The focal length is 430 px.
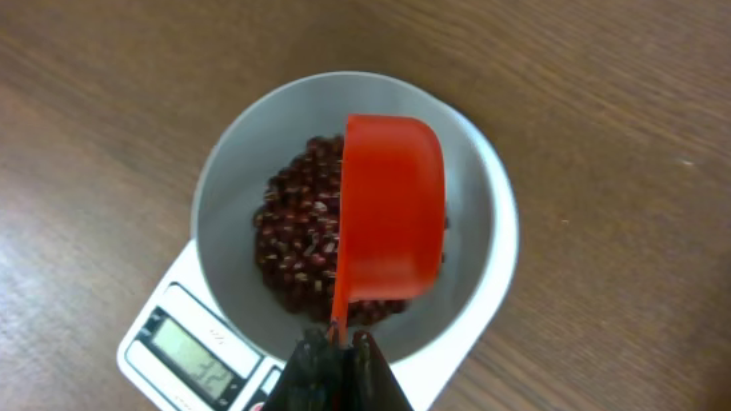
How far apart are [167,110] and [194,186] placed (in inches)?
2.27

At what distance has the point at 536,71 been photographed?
0.852 feet

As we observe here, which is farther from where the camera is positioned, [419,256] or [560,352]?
[560,352]

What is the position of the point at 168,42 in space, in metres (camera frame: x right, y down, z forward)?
(-0.137, -0.113, 0.290)

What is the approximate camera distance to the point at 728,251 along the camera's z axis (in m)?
0.233

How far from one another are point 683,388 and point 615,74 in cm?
17.1

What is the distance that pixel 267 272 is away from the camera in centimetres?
19.7

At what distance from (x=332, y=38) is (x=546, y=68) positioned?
0.133 meters

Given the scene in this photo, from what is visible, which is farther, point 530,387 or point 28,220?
point 28,220

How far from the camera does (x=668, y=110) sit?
0.814ft

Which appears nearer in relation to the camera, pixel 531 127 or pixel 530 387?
pixel 530 387

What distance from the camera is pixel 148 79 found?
0.939 feet

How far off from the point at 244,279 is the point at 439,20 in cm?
19.8

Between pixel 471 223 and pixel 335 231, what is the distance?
0.062 m

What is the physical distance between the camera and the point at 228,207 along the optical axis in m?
0.190

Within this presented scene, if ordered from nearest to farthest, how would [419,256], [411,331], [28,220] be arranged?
[419,256], [411,331], [28,220]

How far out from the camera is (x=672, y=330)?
0.229 metres

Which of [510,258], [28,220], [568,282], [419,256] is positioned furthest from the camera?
[28,220]

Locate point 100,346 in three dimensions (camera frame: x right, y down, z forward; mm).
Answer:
(-162, 86, 258)

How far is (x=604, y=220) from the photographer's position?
0.792 ft

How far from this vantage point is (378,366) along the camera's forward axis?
0.074 meters

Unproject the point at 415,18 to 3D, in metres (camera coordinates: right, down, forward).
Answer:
(0.032, -0.120, 0.274)

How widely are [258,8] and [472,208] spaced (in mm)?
208
